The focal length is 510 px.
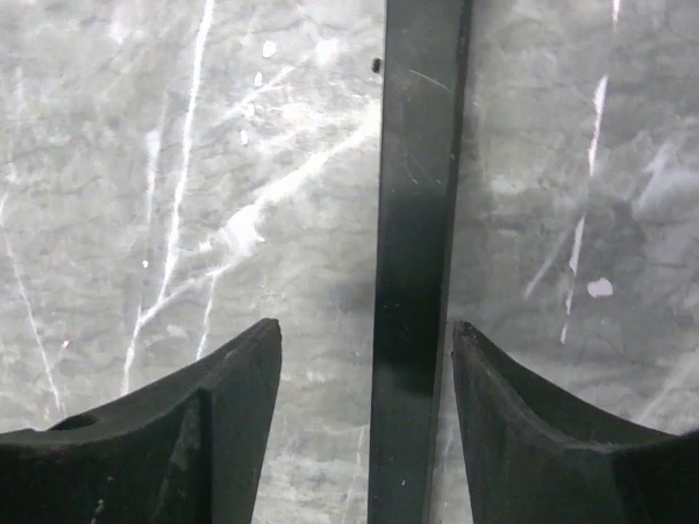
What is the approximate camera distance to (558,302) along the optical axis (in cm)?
15.5

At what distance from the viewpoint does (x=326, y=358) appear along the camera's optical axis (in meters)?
0.188

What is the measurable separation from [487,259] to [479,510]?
0.259 ft

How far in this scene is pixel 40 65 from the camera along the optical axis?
0.190 m

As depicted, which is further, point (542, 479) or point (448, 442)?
point (448, 442)

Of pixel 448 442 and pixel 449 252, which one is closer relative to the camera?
pixel 449 252

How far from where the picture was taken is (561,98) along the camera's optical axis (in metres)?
0.139

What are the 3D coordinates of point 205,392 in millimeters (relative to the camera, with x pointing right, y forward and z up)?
(-25, 90, -23)

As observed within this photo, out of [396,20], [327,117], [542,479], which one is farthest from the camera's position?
[327,117]

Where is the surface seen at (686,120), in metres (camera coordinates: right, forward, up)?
(0.092, 0.130, 0.039)

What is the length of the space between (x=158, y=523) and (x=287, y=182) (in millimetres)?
120

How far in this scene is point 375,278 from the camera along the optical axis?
0.173m

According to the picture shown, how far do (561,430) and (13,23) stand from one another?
0.221 m

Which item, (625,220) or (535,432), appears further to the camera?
(625,220)

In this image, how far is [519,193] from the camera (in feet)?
0.491

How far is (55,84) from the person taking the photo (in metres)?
0.191

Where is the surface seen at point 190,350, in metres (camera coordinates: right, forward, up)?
(-0.063, 0.207, -0.036)

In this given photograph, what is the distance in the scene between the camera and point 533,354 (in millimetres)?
162

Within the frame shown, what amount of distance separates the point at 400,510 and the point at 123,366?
0.129 m

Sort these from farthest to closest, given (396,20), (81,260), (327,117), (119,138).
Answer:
(81,260) → (119,138) → (327,117) → (396,20)

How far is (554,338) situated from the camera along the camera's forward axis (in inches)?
6.26

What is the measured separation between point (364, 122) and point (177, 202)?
0.253 feet

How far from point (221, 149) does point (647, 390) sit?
0.532 ft
